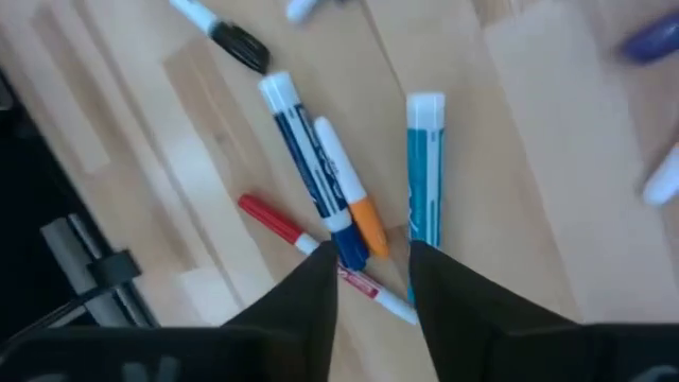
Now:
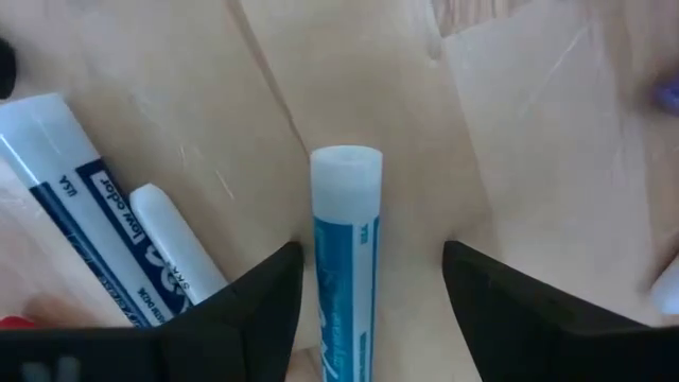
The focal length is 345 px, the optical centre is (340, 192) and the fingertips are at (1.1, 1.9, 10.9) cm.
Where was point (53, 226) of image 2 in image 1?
[279, 136]
